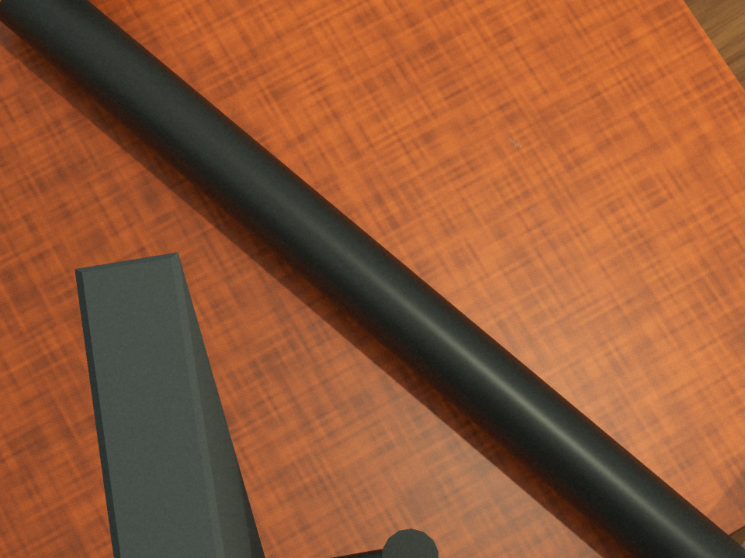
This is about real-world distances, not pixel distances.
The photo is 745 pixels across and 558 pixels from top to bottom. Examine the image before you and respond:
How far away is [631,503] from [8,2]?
0.859 ft

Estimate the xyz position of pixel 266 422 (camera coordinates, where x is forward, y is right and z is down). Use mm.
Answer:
(599, -34, 47)

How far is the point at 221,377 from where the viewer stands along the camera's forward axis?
603mm

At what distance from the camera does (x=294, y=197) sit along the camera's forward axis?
595mm

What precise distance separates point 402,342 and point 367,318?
0.01 meters

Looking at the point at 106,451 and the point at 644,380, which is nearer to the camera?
the point at 106,451

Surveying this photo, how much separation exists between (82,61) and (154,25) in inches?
1.55

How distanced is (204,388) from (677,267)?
0.38 metres

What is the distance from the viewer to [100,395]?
0.795 feet

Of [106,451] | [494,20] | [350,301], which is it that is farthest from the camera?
[494,20]

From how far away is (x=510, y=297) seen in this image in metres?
0.61

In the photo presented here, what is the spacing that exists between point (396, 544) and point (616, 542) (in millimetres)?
236

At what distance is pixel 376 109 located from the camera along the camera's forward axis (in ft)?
2.07

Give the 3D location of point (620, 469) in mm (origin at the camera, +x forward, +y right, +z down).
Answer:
(570, 76, 59)

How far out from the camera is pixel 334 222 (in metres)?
0.59

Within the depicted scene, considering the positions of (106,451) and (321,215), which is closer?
(106,451)

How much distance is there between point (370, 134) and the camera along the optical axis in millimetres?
629

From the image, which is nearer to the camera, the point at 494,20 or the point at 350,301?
the point at 350,301

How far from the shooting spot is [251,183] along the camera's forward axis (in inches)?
23.48

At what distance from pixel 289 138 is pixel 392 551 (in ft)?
0.97

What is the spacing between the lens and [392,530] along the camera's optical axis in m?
0.59

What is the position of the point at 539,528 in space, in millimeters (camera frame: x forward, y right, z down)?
(590, 53, 79)

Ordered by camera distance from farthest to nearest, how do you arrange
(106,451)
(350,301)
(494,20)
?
(494,20), (350,301), (106,451)
